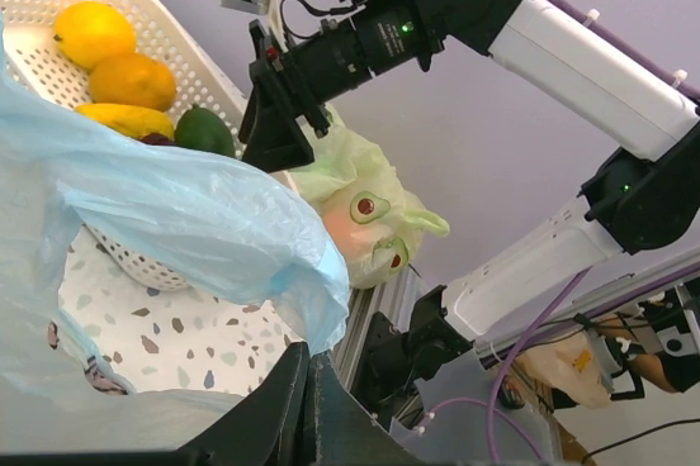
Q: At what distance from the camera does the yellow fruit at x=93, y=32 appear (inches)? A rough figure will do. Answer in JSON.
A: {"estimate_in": 20}
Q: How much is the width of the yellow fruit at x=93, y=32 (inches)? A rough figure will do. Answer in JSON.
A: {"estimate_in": 3}
